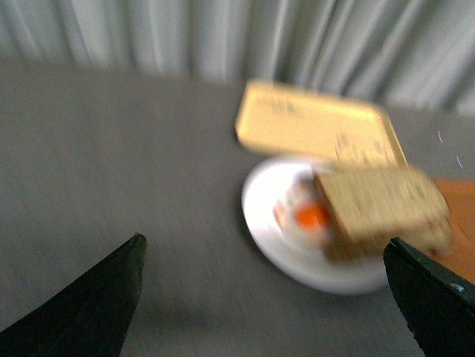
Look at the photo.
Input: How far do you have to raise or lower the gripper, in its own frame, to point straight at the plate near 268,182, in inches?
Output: 4.9 inches down
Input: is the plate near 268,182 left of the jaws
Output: no
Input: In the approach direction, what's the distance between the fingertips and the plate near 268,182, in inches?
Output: ~10.2 inches
